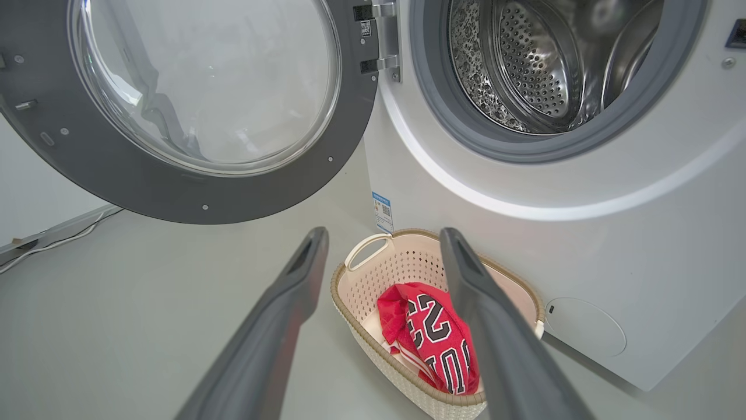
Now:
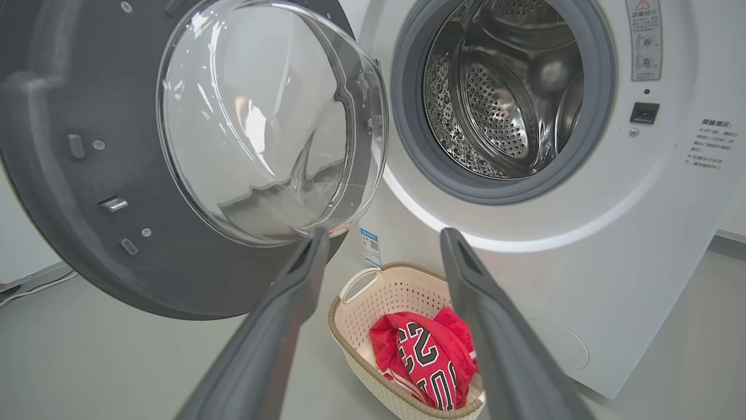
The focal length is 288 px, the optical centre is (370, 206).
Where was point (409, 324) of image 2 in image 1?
[420, 296]
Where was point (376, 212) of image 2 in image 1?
[390, 174]
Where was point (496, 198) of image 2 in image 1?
[531, 155]
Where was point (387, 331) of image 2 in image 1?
[396, 302]
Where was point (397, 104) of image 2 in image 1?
[416, 41]
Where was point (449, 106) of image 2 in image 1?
[477, 54]
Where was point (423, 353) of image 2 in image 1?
[434, 329]
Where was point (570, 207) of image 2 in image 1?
[626, 166]
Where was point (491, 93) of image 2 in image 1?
[528, 38]
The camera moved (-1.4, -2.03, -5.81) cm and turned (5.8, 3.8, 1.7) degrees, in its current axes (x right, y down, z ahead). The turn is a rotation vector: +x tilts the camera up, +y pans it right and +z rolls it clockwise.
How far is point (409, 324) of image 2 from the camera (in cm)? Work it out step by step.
In image 1: (420, 296)
Lens distortion: small
With the camera's turn undone = (420, 296) rotated by (-5.8, -3.8, -1.7) degrees = (405, 327)
Parallax in x = 405 - 409 = -4 px, too small to triangulate
Depth by eye ≈ 49.3 cm
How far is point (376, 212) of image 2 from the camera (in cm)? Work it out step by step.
In image 1: (390, 174)
Lens distortion: small
With the camera's turn undone = (390, 174) rotated by (-5.8, -3.8, -1.7) degrees = (370, 203)
Parallax in y = 203 - 212 = -9 px, too small to triangulate
Depth by eye ≈ 64.9 cm
